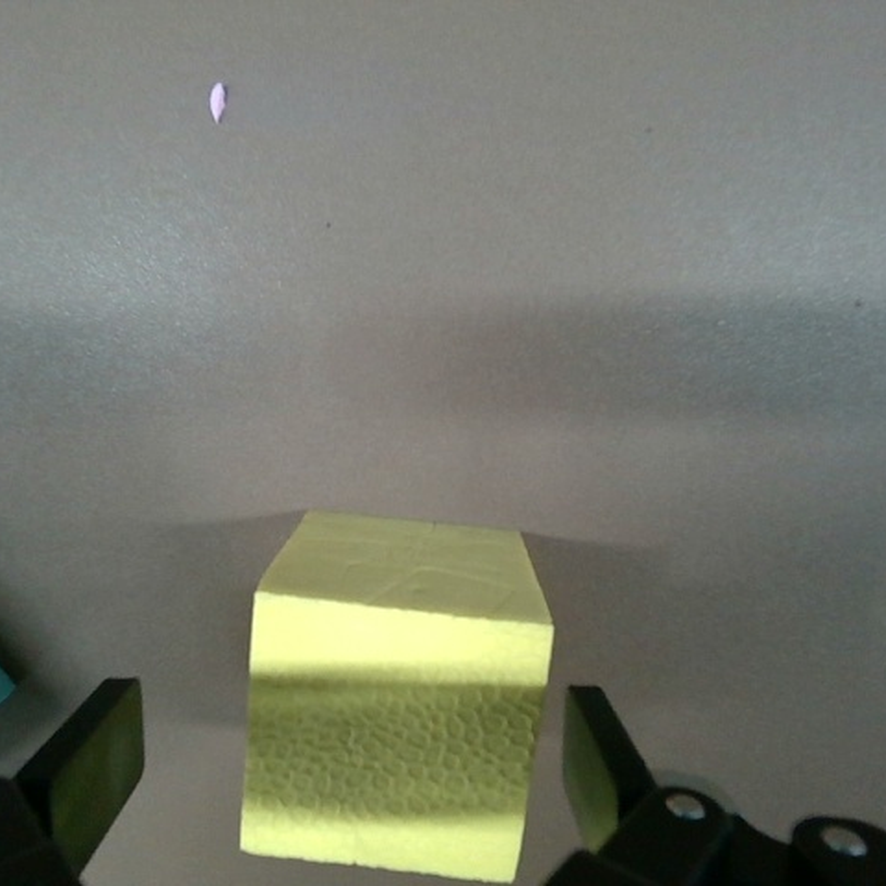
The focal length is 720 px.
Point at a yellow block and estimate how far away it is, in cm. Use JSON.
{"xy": [403, 641], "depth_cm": 14.1}
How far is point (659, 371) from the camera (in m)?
0.192
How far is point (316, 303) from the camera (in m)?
0.193
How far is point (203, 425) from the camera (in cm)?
20.1
